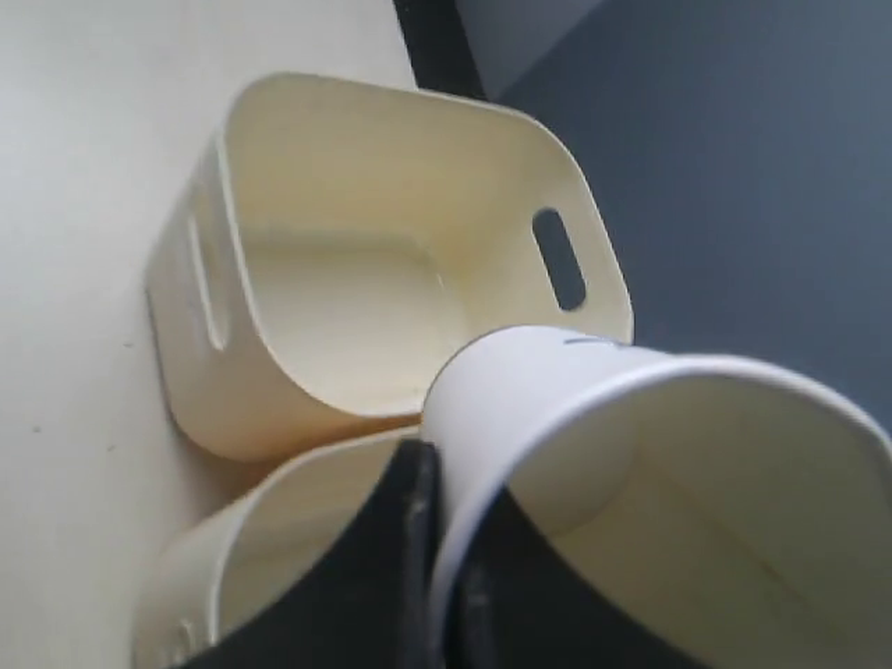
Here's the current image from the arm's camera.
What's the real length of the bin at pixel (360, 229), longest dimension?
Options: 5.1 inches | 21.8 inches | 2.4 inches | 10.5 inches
10.5 inches
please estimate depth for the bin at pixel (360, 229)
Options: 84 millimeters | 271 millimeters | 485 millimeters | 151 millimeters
485 millimeters
